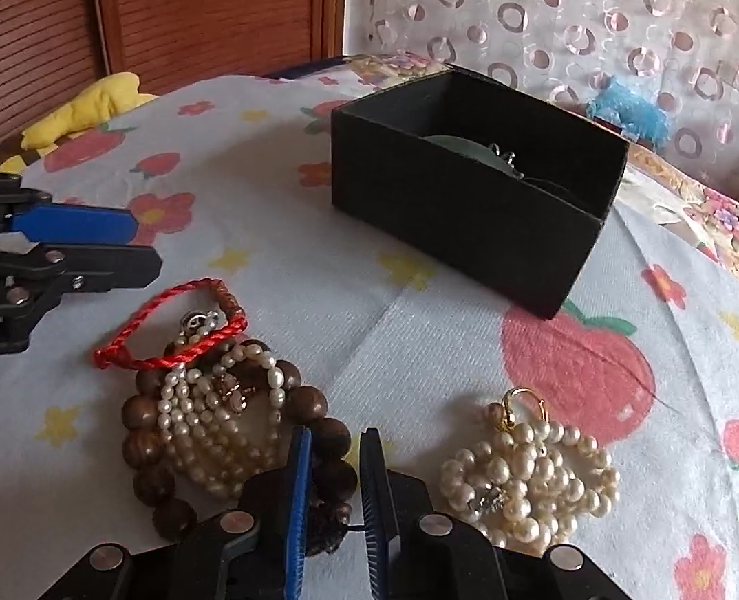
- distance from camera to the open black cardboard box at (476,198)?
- The distance from the camera to the open black cardboard box at (476,198) is 6.5 inches.
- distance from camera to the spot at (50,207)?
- The distance from the camera to the spot at (50,207) is 5.5 inches.
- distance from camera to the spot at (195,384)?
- The distance from the camera to the spot at (195,384) is 5.2 inches.
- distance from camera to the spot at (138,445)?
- The distance from the camera to the spot at (138,445) is 4.4 inches.
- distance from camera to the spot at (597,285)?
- The distance from the camera to the spot at (597,285) is 7.9 inches.
